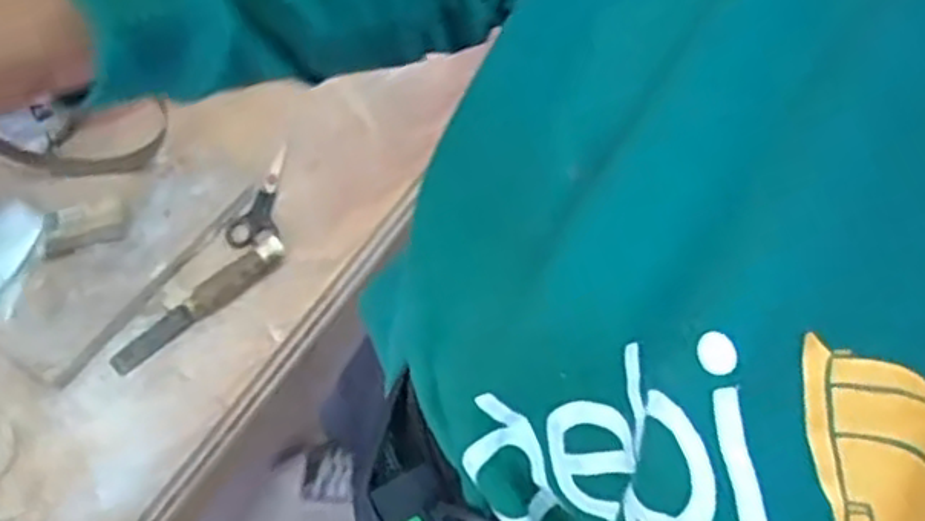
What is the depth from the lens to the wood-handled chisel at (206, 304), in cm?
94.1
